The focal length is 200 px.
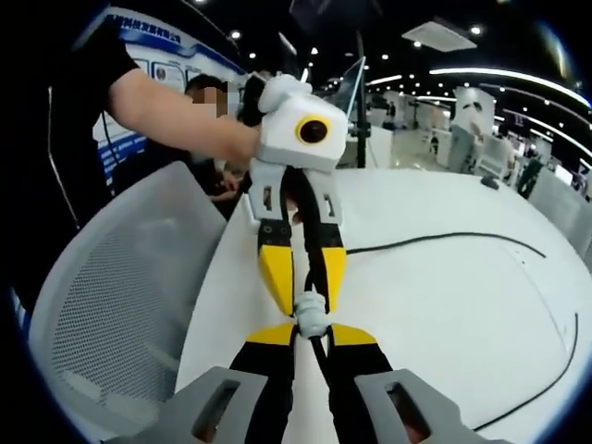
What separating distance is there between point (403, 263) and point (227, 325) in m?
0.252

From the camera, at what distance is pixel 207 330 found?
7.39 inches

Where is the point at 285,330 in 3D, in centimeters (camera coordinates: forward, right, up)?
(9.5, -1.0, -5.4)

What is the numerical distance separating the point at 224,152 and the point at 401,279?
30.1 cm

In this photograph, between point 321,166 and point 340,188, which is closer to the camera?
point 321,166

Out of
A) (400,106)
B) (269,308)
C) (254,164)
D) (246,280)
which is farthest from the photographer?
(400,106)

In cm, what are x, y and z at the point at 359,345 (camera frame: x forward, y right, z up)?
(7.7, 2.6, -5.4)

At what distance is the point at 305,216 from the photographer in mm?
178

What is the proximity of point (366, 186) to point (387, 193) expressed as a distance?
0.063 m

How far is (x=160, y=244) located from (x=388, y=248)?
1.140ft

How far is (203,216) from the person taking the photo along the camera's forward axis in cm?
33.6

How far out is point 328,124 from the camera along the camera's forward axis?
14.1 centimetres

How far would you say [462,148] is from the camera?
2354 millimetres

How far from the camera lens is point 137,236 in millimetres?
198

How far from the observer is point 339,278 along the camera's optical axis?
0.136 metres

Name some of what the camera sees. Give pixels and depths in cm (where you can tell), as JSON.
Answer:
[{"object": "thin black cable", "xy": [324, 357]}, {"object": "gland", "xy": [313, 318], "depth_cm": 10.8}]

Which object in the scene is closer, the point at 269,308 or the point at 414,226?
the point at 269,308

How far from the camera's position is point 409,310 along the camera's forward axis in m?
0.194
